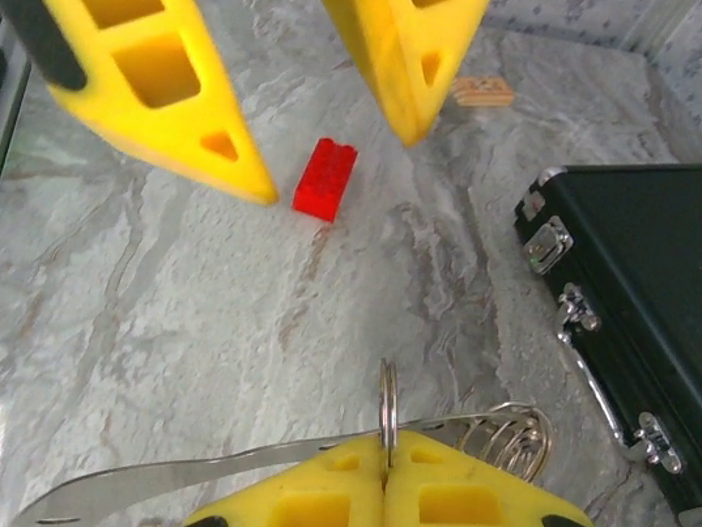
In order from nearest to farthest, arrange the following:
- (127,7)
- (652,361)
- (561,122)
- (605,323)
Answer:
(127,7)
(652,361)
(605,323)
(561,122)

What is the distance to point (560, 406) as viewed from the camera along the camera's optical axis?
1.069 feet

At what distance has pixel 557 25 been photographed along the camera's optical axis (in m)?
0.686

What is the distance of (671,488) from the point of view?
0.286m

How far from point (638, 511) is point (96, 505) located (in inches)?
11.73

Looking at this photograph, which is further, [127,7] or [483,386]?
[483,386]

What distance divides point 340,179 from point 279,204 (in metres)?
0.048

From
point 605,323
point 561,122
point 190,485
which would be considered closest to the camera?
point 190,485

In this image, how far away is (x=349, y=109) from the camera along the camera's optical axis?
1.496ft

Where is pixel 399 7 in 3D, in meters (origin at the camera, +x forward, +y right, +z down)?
(0.090, 0.009, -0.045)

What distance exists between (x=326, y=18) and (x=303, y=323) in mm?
365

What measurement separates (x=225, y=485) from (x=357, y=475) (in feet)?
0.680

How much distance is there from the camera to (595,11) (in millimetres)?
675

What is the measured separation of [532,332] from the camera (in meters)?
0.356

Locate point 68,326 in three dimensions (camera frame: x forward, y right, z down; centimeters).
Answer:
(28.5, -15.4, 3.4)

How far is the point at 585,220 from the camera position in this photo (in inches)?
13.34

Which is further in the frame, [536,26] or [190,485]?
[536,26]

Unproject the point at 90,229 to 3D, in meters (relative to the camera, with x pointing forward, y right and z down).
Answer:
(0.324, -0.161, -0.021)

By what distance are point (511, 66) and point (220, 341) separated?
46.5 cm

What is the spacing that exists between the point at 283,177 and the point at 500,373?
211 mm

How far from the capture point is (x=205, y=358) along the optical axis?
29.2 centimetres

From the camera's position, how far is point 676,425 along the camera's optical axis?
0.915 ft
